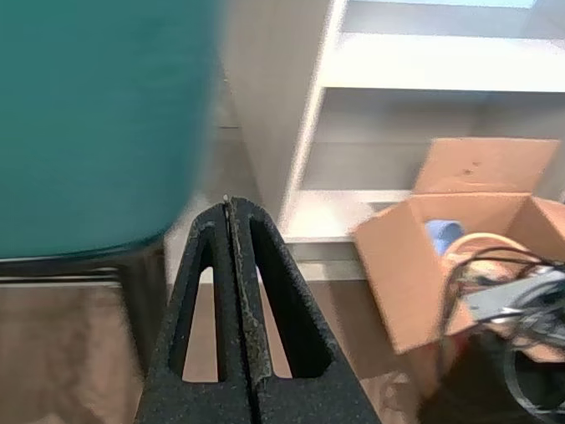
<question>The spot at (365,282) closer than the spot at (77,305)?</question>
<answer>nope</answer>
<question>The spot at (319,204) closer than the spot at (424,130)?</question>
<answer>yep</answer>
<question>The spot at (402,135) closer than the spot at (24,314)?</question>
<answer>nope</answer>
